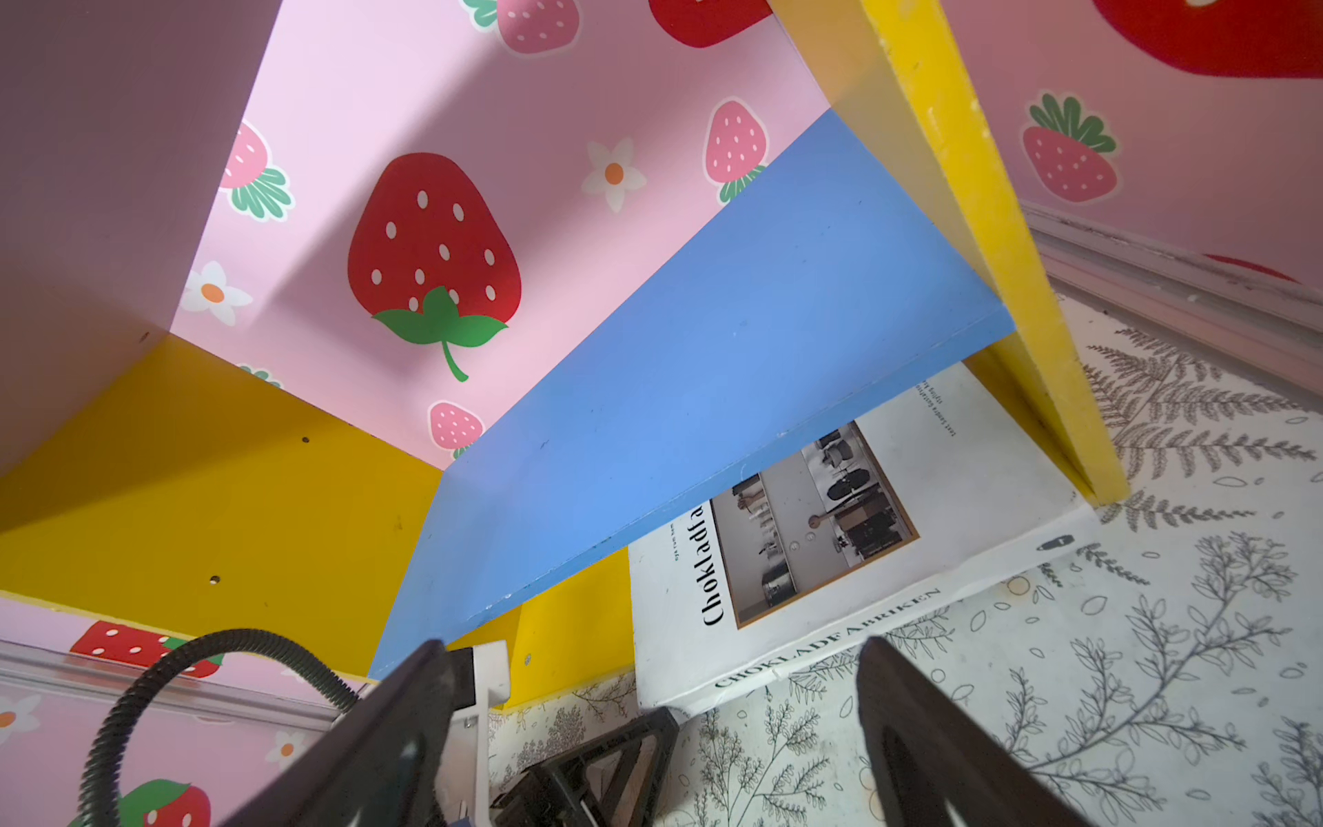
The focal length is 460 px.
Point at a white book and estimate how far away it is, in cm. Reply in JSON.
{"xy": [925, 501], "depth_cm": 23.0}
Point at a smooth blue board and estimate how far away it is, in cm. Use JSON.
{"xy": [820, 300], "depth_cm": 21.8}
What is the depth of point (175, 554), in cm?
34.3
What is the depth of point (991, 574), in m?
0.217
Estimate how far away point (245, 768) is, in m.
0.745
